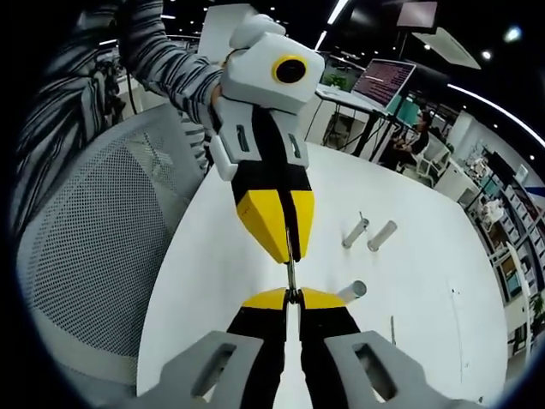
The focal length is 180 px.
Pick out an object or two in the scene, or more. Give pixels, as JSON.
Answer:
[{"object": "cotter pin", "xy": [290, 269]}]

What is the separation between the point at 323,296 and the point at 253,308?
0.041m

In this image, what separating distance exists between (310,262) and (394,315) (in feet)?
0.549

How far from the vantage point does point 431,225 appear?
1.248 ft

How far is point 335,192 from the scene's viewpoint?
379mm

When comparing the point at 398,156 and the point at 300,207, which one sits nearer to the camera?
the point at 300,207

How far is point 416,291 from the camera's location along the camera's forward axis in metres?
0.227

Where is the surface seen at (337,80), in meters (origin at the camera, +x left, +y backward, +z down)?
(-0.966, -2.210, -1.947)

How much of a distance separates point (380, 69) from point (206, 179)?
0.787 m

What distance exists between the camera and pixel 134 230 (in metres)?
0.188

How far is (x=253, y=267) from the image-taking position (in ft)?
0.745

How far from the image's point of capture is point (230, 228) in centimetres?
26.4

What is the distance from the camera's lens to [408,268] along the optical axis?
0.862 ft

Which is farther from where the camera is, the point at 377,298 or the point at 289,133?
the point at 377,298

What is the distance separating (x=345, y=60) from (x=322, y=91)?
5116 millimetres

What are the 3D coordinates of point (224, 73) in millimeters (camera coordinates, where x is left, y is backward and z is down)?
(39, -111, -102)

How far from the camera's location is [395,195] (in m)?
0.441
